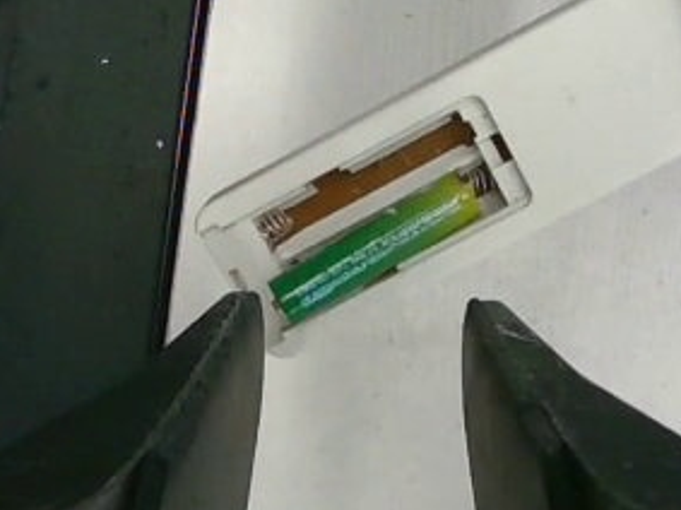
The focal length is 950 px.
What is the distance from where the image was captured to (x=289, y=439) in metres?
0.349

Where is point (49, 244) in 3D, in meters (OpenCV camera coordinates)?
(-0.101, -0.004, 0.335)

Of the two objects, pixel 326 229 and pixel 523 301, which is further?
pixel 523 301

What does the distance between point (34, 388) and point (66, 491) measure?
275 mm

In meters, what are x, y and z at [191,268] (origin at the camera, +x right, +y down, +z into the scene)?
(-0.053, 0.004, 0.342)

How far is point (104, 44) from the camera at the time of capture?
1.096 ft

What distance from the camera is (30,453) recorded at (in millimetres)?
88

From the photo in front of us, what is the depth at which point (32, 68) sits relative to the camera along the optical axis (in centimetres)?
33.1

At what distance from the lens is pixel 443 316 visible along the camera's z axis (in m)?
0.354

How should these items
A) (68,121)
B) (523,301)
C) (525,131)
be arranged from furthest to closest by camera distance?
(523,301) → (68,121) → (525,131)

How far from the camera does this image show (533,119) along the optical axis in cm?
17.4

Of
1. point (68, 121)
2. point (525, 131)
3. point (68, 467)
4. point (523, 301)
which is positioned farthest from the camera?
point (523, 301)

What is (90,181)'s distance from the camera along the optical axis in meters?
0.336

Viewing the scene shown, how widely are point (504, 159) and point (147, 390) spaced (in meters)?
0.097

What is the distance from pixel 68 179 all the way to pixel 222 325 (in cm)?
22.2

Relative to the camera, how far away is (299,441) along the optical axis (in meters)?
0.350

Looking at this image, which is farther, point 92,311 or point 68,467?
point 92,311

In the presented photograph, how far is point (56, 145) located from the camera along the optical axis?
334 mm

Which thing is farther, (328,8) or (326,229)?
(328,8)

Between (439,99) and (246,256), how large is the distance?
48mm

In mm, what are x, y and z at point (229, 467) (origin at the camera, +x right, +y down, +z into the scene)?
(-14, 27, 123)

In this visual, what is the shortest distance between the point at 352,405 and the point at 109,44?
0.156 meters

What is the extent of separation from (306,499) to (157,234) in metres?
0.110
